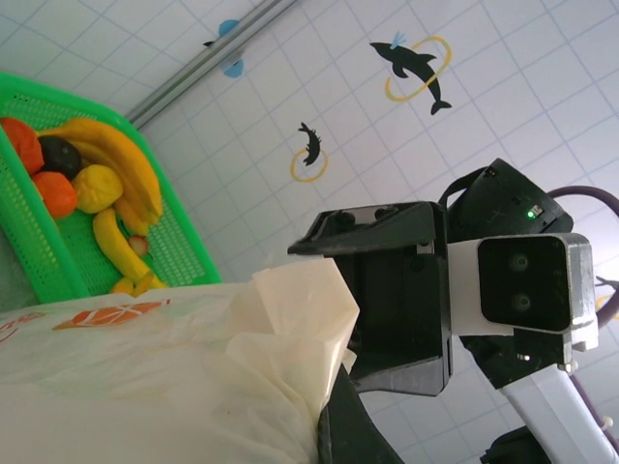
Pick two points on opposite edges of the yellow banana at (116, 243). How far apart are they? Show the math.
Actual span ~ 12.0 cm
Endpoints: (98, 214), (139, 282)
Span in pixels = sqrt((139 - 98)**2 + (282 - 214)**2) = 79 px
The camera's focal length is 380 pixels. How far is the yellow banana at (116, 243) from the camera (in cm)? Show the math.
Distance = focal length * actual span / span in pixels = 380 * 12.0 / 79 = 57.7 cm
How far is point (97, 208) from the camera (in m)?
0.559
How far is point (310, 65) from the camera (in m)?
0.741
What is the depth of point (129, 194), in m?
0.583
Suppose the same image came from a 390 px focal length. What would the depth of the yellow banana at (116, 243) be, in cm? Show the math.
Distance = focal length * actual span / span in pixels = 390 * 12.0 / 79 = 59.2 cm
